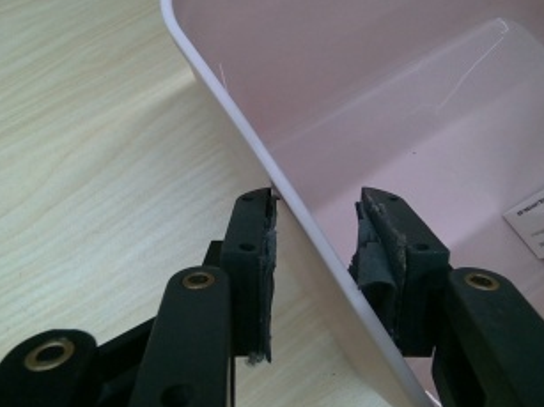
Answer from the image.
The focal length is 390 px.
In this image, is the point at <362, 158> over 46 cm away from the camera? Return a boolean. false
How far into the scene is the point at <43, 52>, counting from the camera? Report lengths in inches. 10.0 in
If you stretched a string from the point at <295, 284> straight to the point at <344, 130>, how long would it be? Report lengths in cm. 9.3 cm
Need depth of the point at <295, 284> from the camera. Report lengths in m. 0.199 m
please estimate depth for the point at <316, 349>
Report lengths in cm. 18.9 cm
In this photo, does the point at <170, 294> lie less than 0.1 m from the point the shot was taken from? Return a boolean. true
